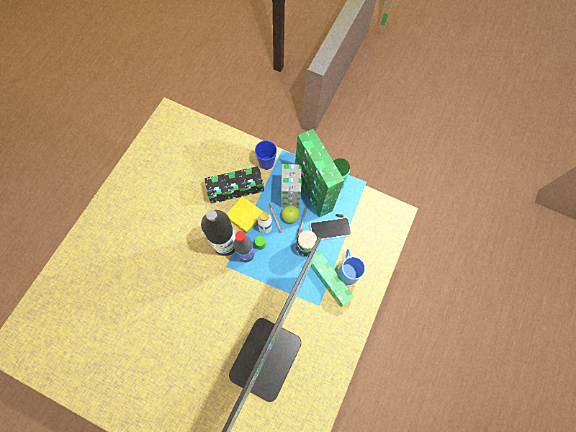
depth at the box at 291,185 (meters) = 1.3
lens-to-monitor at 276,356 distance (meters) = 1.3
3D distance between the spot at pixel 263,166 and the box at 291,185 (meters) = 0.2
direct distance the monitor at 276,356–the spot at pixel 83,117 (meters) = 2.0
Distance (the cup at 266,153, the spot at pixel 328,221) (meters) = 0.4
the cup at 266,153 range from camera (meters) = 1.5
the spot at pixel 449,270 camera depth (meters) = 2.1
